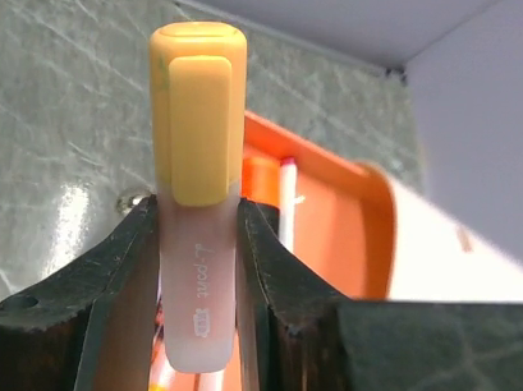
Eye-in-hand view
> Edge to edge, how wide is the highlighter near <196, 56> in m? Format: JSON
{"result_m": 0.022}
